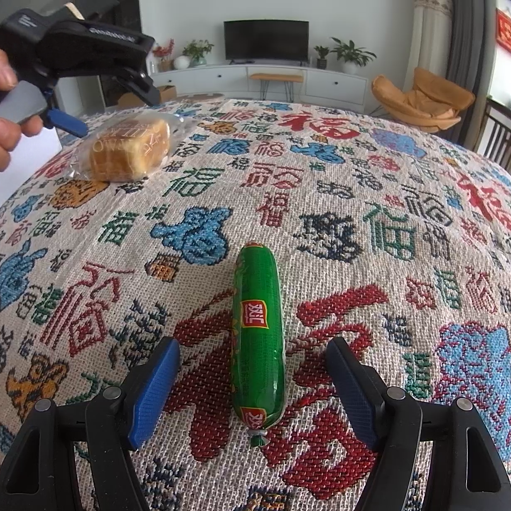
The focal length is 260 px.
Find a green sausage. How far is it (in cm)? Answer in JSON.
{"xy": [258, 364], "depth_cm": 9.3}
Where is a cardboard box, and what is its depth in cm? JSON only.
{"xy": [128, 100], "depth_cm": 207.9}
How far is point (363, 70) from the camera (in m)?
1.700
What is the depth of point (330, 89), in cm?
189.9
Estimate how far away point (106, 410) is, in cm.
6.1
